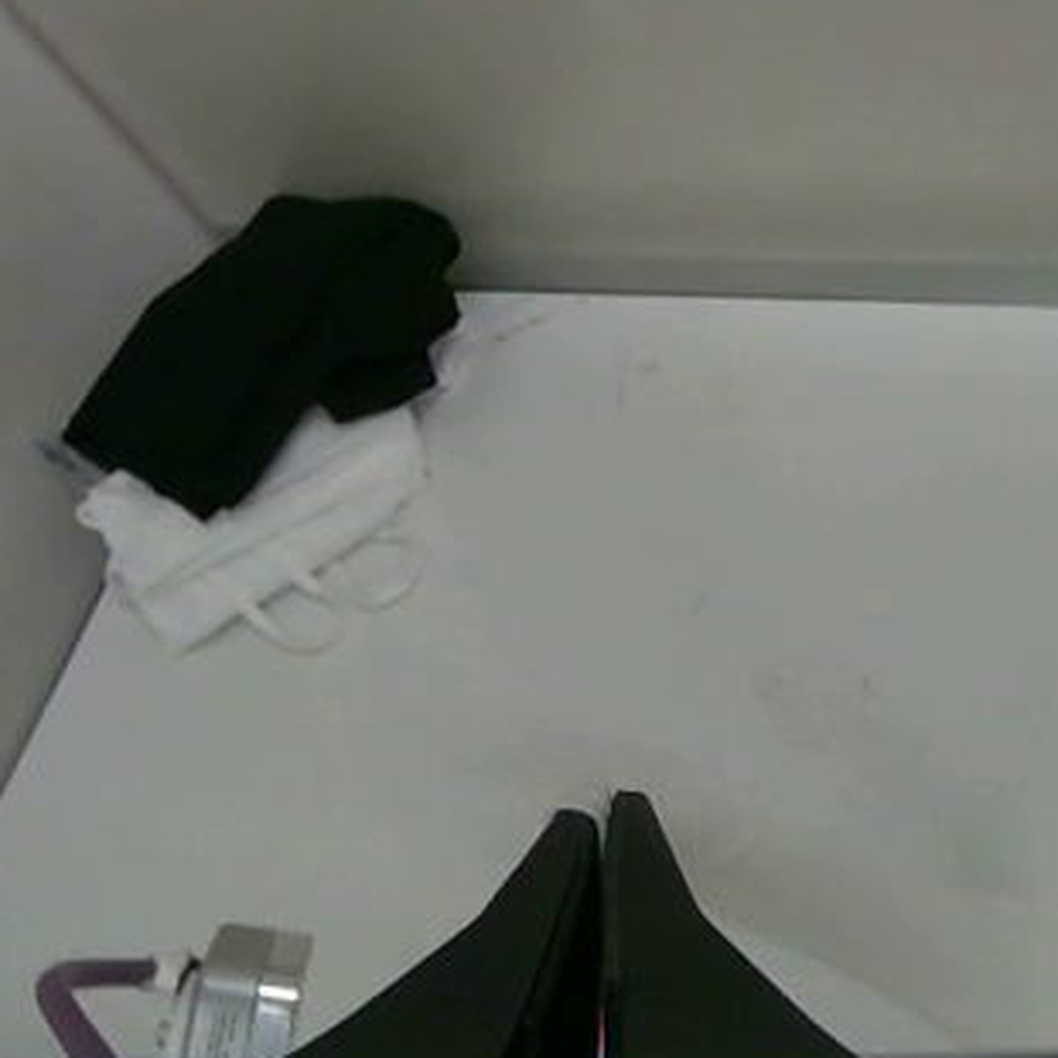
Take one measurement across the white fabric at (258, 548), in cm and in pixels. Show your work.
Physical span: about 16.2 cm
Endpoints: (122, 591), (406, 503)
Span in pixels = sqrt((406 - 122)^2 + (591 - 503)^2) = 297 px
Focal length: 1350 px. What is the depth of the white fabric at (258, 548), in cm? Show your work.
Depth = focal length * physical span / span in pixels = 1350 * 16.2 / 297 = 73.6 cm
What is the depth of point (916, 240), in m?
0.660
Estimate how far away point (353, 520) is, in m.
0.708
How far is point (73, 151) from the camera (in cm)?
80.5
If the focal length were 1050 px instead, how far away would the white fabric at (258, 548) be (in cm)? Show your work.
Depth = focal length * physical span / span in pixels = 1050 * 16.2 / 297 = 57.3 cm
